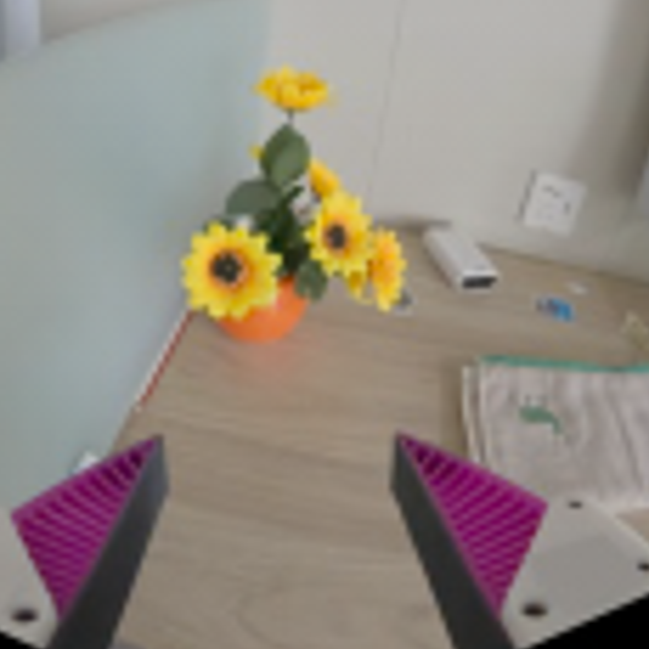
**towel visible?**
Yes.

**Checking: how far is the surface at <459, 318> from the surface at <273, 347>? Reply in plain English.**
Close to 234 mm.

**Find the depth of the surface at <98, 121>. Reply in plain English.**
Looks like 254 mm.

